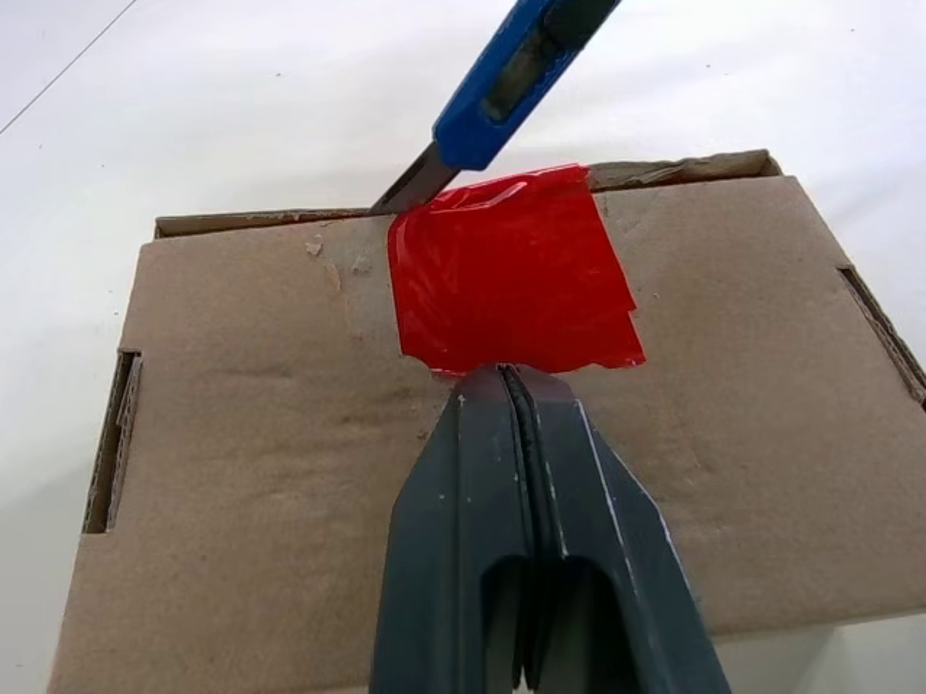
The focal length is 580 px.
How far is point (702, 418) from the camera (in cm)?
9.8
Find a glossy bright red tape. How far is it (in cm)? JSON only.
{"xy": [510, 275], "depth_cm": 11.3}
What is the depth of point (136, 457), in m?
0.096
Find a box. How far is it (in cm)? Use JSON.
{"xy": [271, 418], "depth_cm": 10.0}
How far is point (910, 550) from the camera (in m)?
0.088
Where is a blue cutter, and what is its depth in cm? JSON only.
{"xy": [541, 35], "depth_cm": 11.1}
